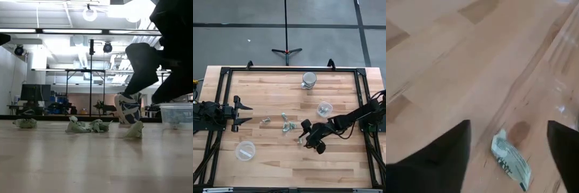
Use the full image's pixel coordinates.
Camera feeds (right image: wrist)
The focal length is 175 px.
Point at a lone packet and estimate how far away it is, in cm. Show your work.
Position in the image: (509, 160)
Opposite edges: (501, 168), (521, 155)
Size in the image = sqrt((521 - 501)^2 + (168 - 155)^2) = 24 px
True size: about 2.0 cm
Depth = focal length * true size / size in the image = 175 * 2.0 / 24 = 14.6 cm
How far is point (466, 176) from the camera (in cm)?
14.1
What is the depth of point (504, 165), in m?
0.150
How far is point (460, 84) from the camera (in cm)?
17.8
